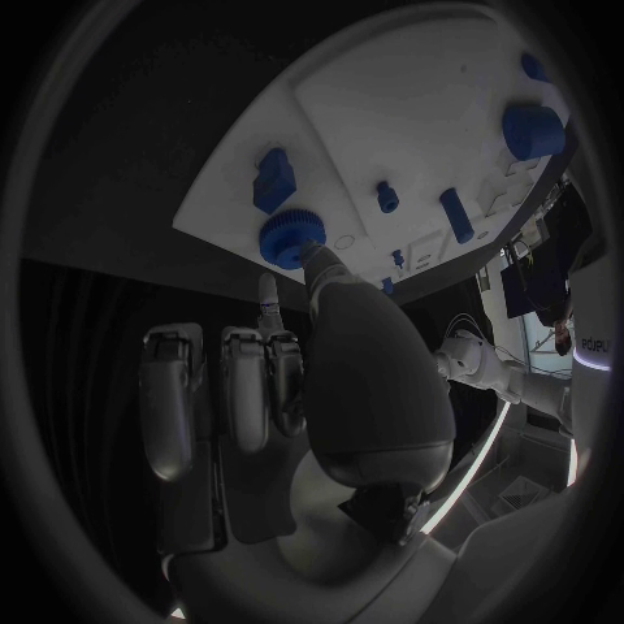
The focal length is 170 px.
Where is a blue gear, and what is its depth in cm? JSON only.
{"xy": [282, 237], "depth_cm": 13.8}
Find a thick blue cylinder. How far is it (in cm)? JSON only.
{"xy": [449, 200], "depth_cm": 10.9}
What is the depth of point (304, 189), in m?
0.12
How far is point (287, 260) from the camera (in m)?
0.15
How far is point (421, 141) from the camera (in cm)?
7.3
